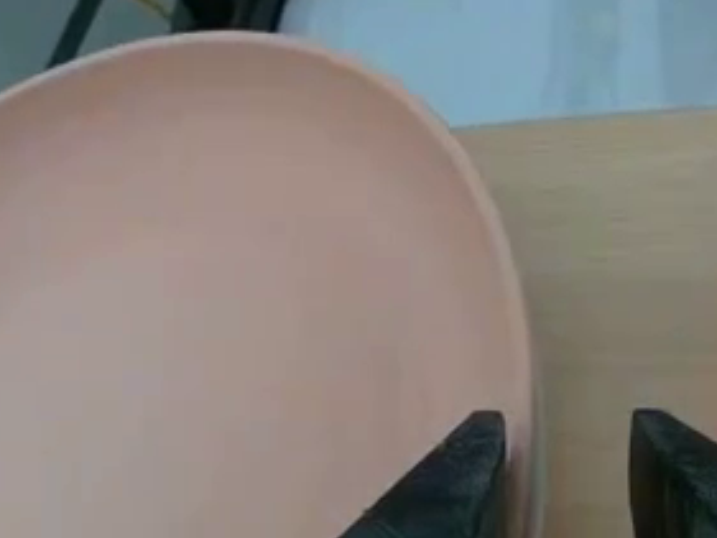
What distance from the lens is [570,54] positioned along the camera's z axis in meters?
0.418

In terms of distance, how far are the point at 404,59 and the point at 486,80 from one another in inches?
1.99

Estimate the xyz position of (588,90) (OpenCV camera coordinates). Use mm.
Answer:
(114, -89, 402)

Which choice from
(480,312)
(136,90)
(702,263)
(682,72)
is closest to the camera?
(480,312)

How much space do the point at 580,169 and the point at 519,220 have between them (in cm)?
2.1

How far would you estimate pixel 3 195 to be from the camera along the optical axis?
8.49 inches

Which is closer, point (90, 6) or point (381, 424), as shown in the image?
point (381, 424)

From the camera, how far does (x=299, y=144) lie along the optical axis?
0.620 feet

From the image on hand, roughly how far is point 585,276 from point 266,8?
14.01 inches

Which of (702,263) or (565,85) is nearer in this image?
(702,263)

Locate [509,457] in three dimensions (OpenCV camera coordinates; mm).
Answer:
(21, 26, 109)

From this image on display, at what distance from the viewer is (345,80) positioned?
17.6 centimetres

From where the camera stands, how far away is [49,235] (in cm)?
21.6

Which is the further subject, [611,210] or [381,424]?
[611,210]

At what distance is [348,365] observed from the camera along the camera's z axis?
172mm

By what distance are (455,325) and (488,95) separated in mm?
292

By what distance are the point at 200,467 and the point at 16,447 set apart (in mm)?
46

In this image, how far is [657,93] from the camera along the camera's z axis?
0.387 meters

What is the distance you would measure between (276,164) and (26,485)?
8.9cm

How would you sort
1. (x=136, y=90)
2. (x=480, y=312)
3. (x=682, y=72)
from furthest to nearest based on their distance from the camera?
(x=682, y=72) → (x=136, y=90) → (x=480, y=312)

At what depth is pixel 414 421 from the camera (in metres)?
0.156

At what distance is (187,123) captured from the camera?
0.205 meters

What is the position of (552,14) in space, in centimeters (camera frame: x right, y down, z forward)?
(10.4, -13.6, 43.8)
